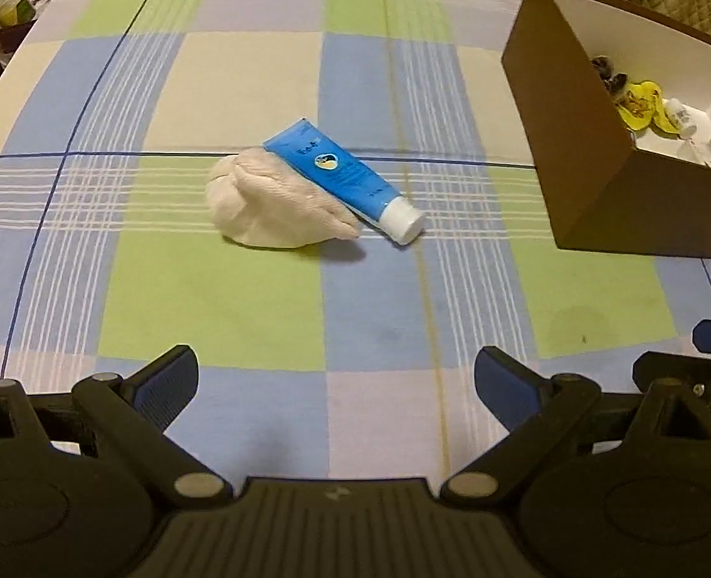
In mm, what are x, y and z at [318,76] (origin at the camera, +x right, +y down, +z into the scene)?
(-34, -198, 404)

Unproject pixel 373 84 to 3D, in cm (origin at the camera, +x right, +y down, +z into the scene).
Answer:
(1.8, -19.0, 40.8)

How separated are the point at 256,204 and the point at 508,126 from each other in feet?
0.863

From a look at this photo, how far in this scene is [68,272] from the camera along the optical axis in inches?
11.36

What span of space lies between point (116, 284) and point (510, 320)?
0.274m

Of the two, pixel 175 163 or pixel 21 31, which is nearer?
pixel 175 163

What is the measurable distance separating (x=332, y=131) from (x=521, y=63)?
207mm

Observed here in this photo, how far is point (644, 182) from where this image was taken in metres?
0.272

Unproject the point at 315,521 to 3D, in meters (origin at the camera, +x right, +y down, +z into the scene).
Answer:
(-0.005, 0.031, 0.057)

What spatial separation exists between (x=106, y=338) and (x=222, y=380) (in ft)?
0.272

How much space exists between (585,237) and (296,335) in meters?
0.233

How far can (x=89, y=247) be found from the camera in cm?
30.0

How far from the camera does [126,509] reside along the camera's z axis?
0.177ft

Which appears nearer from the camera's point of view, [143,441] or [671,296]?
[143,441]

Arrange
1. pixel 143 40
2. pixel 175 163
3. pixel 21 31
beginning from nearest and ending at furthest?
pixel 175 163 < pixel 143 40 < pixel 21 31

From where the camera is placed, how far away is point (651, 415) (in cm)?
7.5

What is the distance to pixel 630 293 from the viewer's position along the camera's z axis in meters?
0.342

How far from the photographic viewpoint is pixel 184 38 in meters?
0.409

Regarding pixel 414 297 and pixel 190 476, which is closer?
pixel 190 476

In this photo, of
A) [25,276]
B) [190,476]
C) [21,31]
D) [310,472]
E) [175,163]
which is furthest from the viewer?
[21,31]

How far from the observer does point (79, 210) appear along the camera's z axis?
0.311m

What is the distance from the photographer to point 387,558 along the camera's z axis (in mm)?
51

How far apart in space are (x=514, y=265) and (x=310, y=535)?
12.45 inches
